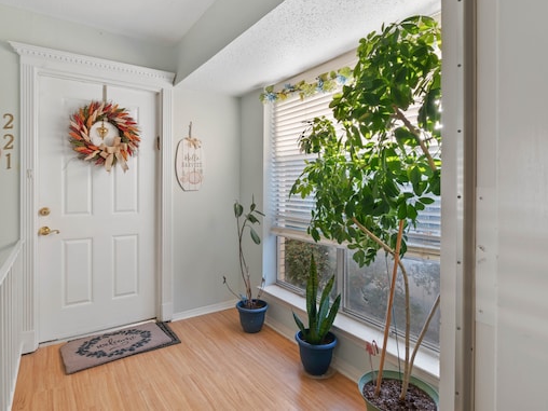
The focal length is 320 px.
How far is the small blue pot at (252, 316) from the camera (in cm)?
263.1
